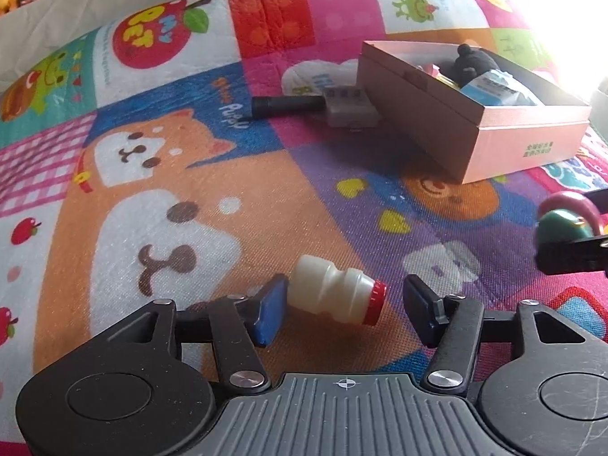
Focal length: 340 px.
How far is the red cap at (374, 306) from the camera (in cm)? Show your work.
Actual span ~ 1.9 cm
Edges: (369, 325), (382, 282)
Span in the image = sqrt((382 - 369)**2 + (325 - 282)**2) = 45 px
Depth = focal length * actual span / span in the image = 340 * 1.9 / 45 = 14.4 cm
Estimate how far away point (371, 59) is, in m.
0.347
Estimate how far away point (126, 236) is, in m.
0.184
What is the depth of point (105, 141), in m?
0.276
